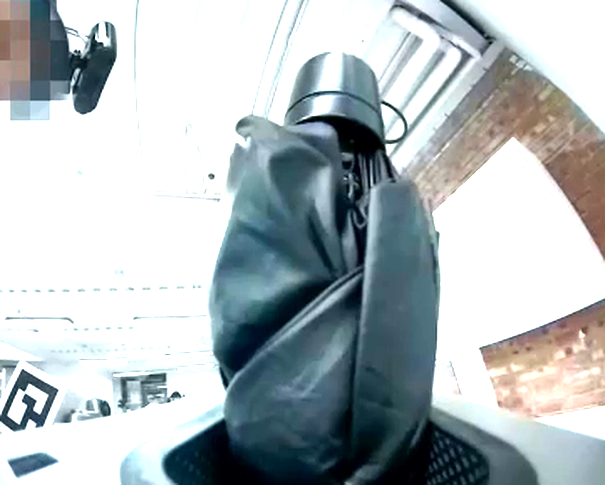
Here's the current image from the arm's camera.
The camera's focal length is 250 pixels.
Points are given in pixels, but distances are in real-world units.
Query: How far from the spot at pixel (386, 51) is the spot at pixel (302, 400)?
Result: 1.86 meters.
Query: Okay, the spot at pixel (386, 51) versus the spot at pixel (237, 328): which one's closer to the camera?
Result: The spot at pixel (237, 328).
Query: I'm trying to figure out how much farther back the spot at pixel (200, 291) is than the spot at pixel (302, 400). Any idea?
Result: 3.59 meters.
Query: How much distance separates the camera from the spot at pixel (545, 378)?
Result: 0.74 meters.
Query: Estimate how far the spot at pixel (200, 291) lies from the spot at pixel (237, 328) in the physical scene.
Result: 3.96 meters.
